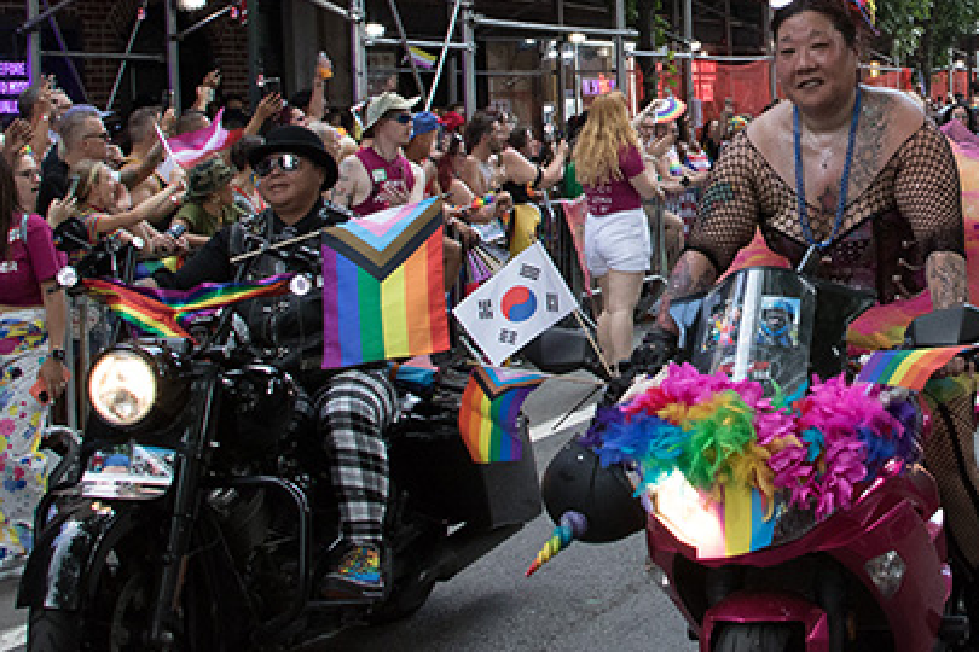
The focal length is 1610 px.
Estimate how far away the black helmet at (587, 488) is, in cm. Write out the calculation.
Opposite edges: (550, 459), (640, 531)
True span ≈ 25.0 cm
Apparent span = √((640 - 550)² + (531 - 459)²) = 115 px
Depth = focal length · true span / apparent span = 1610 · 25.0 / 115 = 350.0 cm
